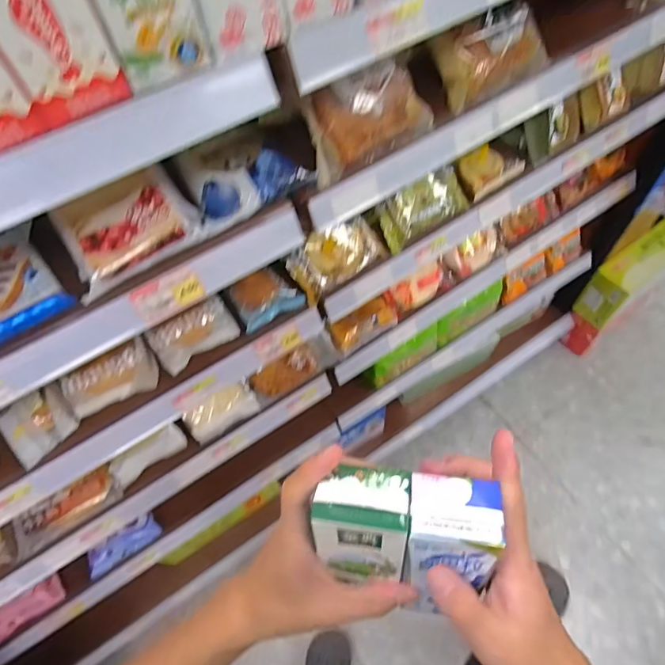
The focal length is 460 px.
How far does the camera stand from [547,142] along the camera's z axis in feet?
2.509

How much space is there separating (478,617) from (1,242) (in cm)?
53.1

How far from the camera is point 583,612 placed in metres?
1.320

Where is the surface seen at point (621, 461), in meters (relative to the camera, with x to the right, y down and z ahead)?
(0.941, 0.418, 1.480)

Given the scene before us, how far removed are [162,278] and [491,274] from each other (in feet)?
2.441

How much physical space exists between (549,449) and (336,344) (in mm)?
1032

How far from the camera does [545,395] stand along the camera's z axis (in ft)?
5.179

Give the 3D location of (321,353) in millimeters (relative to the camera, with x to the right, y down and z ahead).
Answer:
(-20, 39, 854)

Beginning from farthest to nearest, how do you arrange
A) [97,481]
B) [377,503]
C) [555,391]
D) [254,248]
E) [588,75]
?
[555,391] → [97,481] → [588,75] → [254,248] → [377,503]

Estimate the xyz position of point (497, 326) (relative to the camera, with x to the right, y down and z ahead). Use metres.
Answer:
(0.488, -0.018, 1.347)

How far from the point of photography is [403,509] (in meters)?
0.253

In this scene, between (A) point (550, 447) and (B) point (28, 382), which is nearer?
(B) point (28, 382)

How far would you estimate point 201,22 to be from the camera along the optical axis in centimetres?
32.6

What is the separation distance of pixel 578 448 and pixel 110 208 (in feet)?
5.107

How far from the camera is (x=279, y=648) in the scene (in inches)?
50.86

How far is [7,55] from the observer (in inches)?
11.06

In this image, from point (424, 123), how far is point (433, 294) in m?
0.434

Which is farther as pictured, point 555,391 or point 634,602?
point 555,391

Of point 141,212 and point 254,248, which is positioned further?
point 254,248

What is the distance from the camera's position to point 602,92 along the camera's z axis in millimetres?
770

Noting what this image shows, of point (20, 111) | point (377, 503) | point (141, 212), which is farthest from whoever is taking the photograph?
point (141, 212)

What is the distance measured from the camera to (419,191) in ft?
2.322

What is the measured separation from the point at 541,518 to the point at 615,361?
610mm
